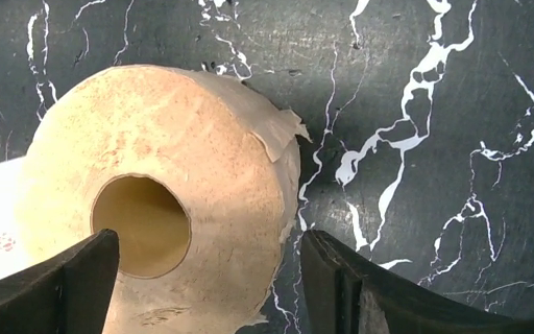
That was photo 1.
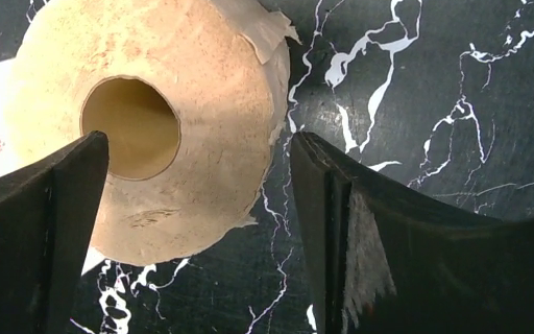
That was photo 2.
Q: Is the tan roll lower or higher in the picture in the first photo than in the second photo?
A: lower
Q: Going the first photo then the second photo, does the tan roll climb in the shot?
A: yes
